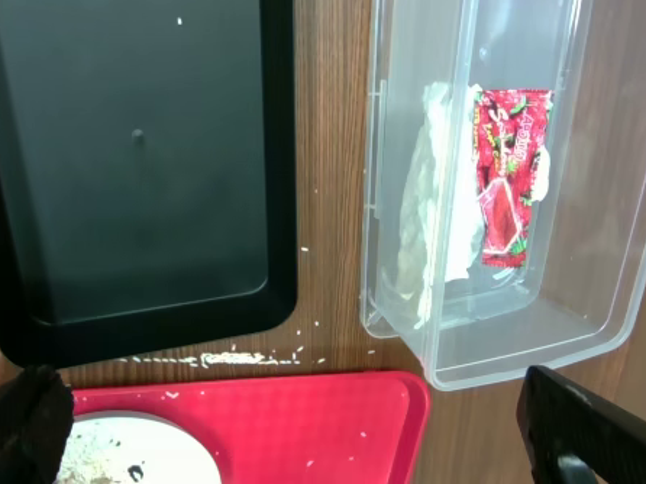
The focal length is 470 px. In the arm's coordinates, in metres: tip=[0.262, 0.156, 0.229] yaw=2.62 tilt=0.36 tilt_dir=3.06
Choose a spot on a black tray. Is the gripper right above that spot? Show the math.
Black tray: at (112, 64)
Where the gripper would land: (176, 172)
Offset right in the picture ≈ -0.034 m
Offset up in the picture ≈ 0.068 m
Picture right, in the arm's axes = (cos(yaw), sin(yaw)) = (cos(2.62), sin(2.62)) = (-0.867, 0.498)
Picture up, in the arm's axes = (-sin(yaw), cos(yaw)) = (-0.498, -0.867)
Move = offset right · picture right + offset up · picture up = -0.034 · (-0.867, 0.498) + 0.068 · (-0.498, -0.867) = (-0.004, -0.076) m
New position = tip + move = (0.262, 0.156) + (-0.004, -0.076) = (0.258, 0.080) m
Distance to move = √((-0.004)² + (-0.076)²) = 0.076 m
Lined up (within 0.02 m)? 0.076 ≥ 0.02, so no
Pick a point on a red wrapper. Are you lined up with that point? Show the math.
Red wrapper: at (512, 109)
Where the gripper would land: (176, 172)
Offset right in the picture ≈ 0.232 m
Offset up in the picture ≈ 0.041 m
Picture right, in the arm's axes = (cos(yaw), sin(yaw)) = (cos(2.62), sin(2.62)) = (-0.867, 0.498)
Picture up, in the arm's axes = (-sin(yaw), cos(yaw)) = (-0.498, -0.867)
Move = offset right · picture right + offset up · picture up = 0.232 · (-0.867, 0.498) + 0.041 · (-0.498, -0.867) = (-0.222, 0.080) m
New position = tip + move = (0.262, 0.156) + (-0.222, 0.080) = (0.040, 0.236) m
Distance to move = √((-0.222)² + 0.080²) = 0.236 m
Lined up (within 0.02 m)? 0.236 ≥ 0.02, so no
